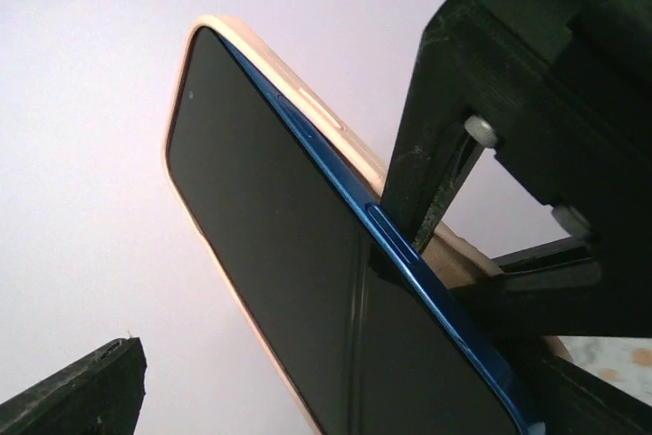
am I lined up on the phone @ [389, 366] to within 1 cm no
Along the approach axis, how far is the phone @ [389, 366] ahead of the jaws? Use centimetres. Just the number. 0.6
